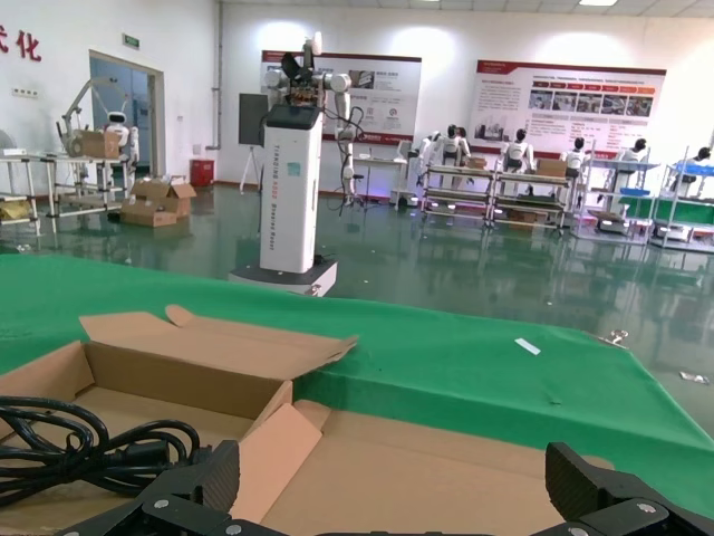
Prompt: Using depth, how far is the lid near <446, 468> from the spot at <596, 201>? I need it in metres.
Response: 6.4

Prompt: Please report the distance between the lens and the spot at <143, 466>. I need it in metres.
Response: 0.3

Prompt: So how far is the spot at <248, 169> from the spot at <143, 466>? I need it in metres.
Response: 7.0

